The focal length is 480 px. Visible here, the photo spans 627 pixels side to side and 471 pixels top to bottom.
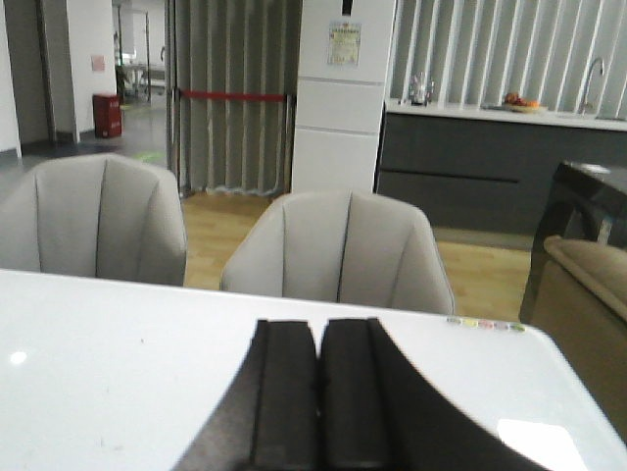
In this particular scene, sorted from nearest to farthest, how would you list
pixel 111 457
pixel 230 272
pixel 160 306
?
pixel 111 457 → pixel 160 306 → pixel 230 272

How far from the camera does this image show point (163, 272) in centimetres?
112.2

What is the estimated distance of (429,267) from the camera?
3.188 feet

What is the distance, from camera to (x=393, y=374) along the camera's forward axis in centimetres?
8.9

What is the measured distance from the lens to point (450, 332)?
2.794 feet

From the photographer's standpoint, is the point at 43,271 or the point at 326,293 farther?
the point at 43,271

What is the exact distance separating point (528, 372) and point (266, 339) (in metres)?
0.77

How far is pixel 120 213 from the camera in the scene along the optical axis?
3.919 ft

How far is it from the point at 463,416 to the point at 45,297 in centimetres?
92.6

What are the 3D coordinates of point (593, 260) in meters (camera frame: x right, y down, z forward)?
(0.850, 0.109, 1.464)

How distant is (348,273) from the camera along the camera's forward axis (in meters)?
1.07

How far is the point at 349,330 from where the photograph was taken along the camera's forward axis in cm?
10.8

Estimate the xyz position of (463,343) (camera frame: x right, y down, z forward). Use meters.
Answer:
(0.259, 0.202, 0.818)

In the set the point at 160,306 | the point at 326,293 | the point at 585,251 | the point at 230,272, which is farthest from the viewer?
the point at 585,251

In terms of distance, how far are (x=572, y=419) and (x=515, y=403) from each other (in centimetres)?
7.3

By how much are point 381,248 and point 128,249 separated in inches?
24.36

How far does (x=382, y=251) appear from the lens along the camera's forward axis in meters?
1.03

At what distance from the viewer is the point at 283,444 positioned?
74 mm

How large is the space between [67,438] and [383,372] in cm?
60.1

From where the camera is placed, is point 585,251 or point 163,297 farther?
point 585,251

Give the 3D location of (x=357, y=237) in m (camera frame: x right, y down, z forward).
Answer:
(0.103, 0.030, 1.063)

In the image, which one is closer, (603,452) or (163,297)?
(603,452)

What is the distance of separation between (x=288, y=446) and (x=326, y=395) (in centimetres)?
1.7
